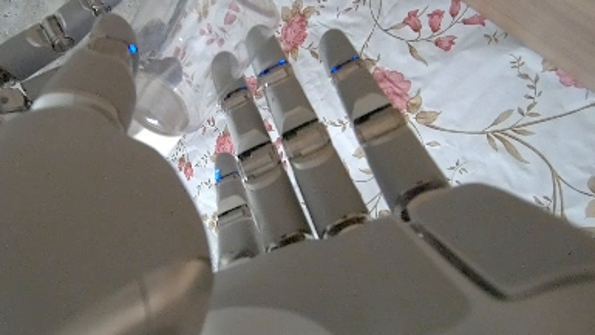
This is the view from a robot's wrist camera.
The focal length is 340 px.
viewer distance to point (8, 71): 17.7 cm
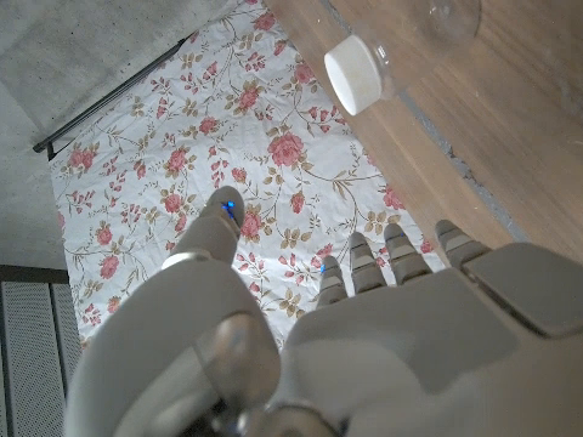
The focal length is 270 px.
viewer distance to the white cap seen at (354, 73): 15.0 cm
